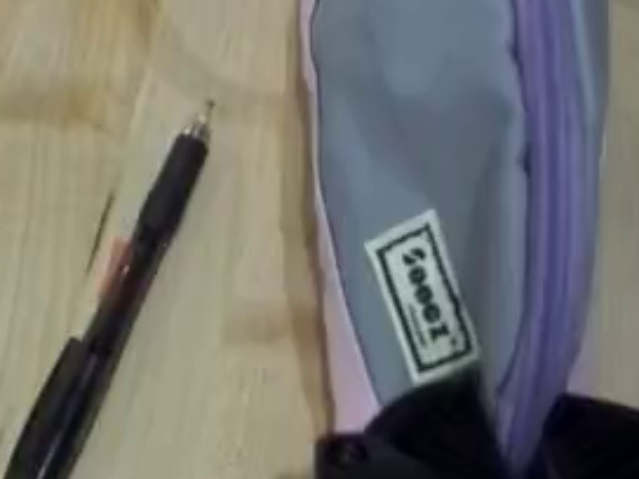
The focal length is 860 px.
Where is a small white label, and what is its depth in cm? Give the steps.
Location: (409, 254)
Edge pixels: (389, 308), (456, 286)
Apparent size = √((456 − 389)² + (308 − 286)²) = 71 px
Physical size ≈ 1.8 cm
Distance from the camera = focal length × physical size ÷ apparent size = 860 × 1.8 ÷ 71 = 21.8 cm
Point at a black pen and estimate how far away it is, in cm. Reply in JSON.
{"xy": [69, 397], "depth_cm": 24.3}
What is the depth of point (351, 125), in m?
0.228
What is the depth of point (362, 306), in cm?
22.1
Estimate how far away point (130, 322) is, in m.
0.257
